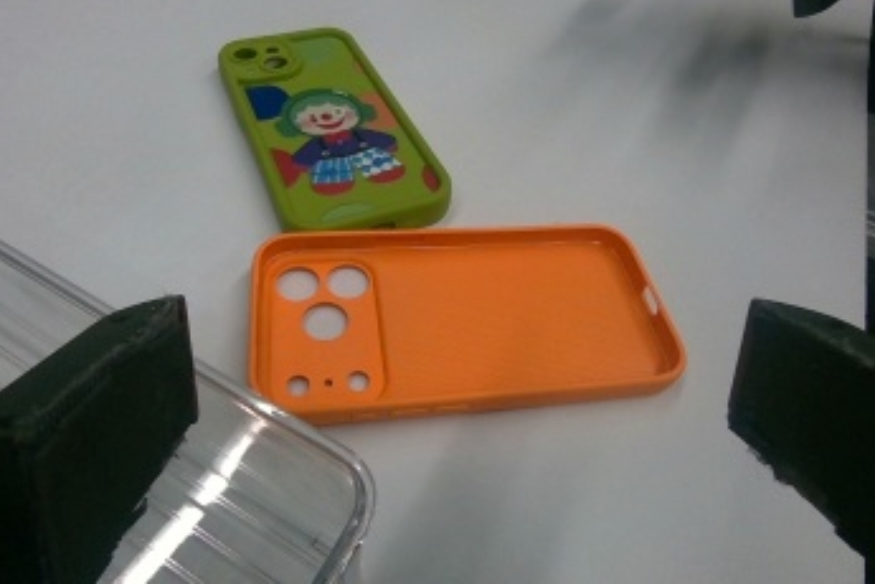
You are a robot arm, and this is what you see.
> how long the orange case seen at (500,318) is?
about 15.9 cm
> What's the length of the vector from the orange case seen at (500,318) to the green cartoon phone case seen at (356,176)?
about 9.0 cm
